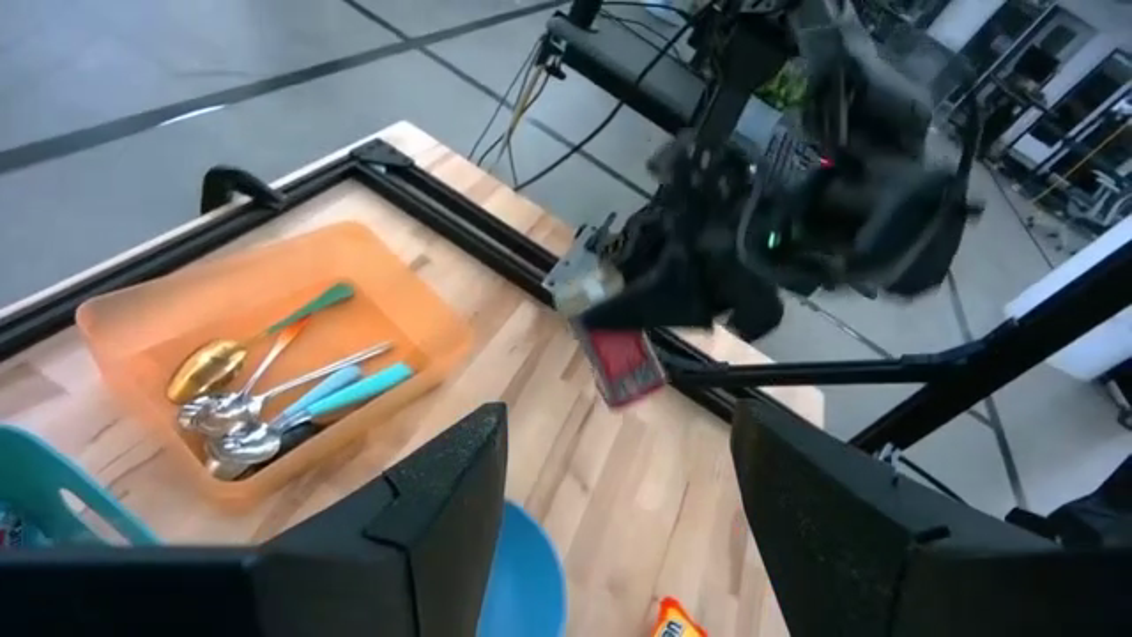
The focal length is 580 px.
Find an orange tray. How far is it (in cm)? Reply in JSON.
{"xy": [230, 294], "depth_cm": 51.6}
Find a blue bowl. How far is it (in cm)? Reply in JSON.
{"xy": [524, 600], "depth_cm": 43.5}
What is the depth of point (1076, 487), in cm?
291.1
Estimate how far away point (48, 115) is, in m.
1.696
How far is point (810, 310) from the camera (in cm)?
290.9
